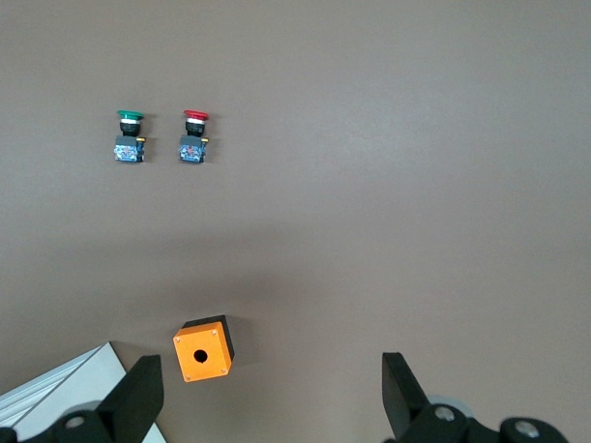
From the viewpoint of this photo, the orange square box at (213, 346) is 58.3 centimetres away.
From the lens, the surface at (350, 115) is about 59.7 centimetres away.
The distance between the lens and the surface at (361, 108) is 59.5 centimetres.
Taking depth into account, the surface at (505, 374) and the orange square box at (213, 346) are 50.4 centimetres apart.
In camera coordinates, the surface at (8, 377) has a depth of 65.7 centimetres.
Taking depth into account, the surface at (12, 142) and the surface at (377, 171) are 59.8 centimetres apart.
